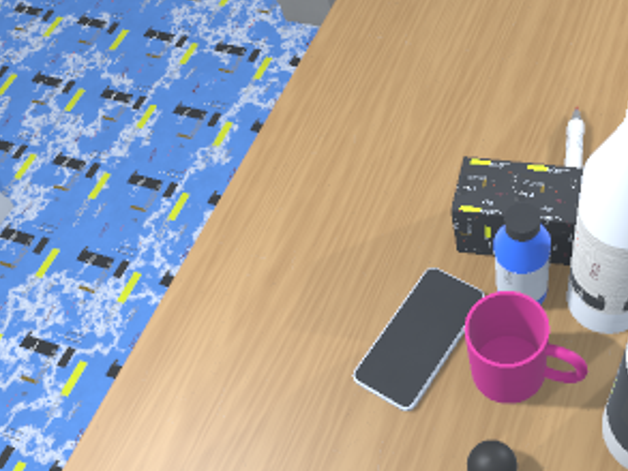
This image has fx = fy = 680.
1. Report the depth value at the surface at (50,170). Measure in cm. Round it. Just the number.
230
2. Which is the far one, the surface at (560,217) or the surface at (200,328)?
surface at (200,328)
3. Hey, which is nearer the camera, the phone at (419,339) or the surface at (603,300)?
surface at (603,300)
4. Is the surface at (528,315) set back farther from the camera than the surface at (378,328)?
nope
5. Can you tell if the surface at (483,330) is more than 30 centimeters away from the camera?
yep
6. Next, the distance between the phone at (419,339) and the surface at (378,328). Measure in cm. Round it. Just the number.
5
